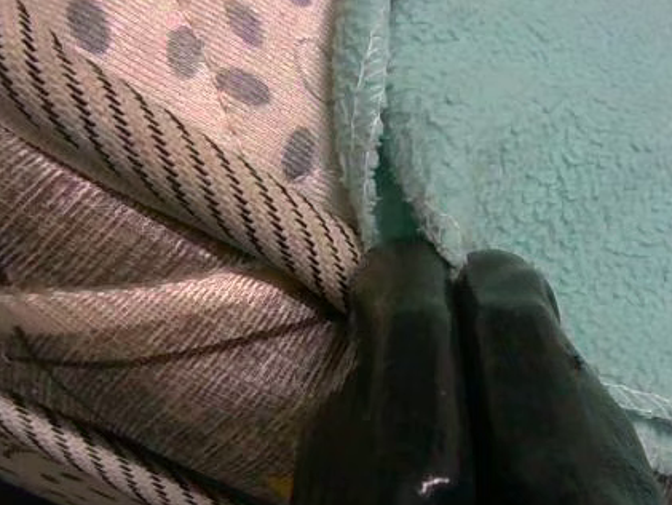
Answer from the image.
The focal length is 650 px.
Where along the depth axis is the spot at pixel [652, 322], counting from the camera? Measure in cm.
Estimated at 10.6 centimeters.
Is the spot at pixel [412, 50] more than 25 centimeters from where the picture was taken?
no
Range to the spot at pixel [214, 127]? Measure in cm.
The depth is 9.2 centimeters.
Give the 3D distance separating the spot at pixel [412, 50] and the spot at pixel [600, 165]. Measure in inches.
It comes to 1.6 inches.
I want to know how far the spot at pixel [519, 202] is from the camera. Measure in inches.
It's roughly 4.1 inches from the lens.
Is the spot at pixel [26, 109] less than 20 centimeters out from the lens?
yes
